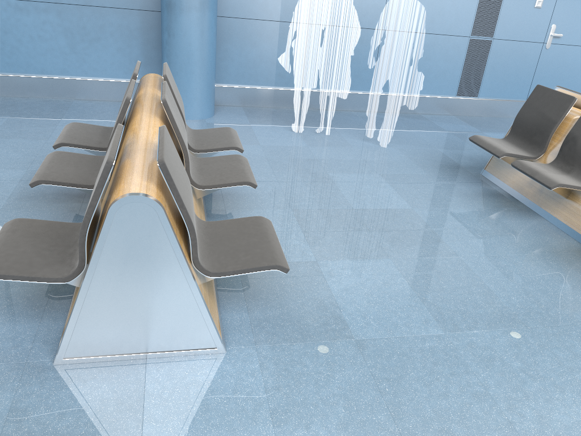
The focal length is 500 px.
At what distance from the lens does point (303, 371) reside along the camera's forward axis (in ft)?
7.37

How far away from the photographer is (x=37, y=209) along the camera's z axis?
337cm

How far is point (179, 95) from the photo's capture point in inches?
148

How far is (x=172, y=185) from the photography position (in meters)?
1.98

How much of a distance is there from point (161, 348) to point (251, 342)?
1.38ft

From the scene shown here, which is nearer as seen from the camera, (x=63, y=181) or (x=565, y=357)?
(x=565, y=357)

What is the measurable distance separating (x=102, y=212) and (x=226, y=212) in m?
1.32

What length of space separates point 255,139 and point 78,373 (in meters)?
3.44

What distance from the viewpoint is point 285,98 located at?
21.1 feet

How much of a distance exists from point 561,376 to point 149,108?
2592mm

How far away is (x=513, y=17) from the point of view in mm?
6599

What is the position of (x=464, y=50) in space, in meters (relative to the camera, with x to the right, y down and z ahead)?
(2.31, -2.21, 6.67)

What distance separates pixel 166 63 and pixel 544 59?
562cm

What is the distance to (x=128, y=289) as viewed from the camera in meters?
2.05

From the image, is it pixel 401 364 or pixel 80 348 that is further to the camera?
pixel 401 364

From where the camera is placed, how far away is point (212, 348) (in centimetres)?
228

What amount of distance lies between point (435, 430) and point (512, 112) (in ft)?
20.5

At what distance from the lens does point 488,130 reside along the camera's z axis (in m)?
6.44

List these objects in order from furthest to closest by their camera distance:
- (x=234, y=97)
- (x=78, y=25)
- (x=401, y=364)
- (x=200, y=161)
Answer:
1. (x=234, y=97)
2. (x=78, y=25)
3. (x=200, y=161)
4. (x=401, y=364)

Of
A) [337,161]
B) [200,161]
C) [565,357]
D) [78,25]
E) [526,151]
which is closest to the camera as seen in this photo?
[565,357]

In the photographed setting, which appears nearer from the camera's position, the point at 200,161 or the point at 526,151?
the point at 200,161

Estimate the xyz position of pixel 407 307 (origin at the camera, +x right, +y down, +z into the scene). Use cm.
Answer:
(64, 49, 276)

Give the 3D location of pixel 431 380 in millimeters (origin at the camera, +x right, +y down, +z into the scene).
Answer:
(637, 732, 2273)
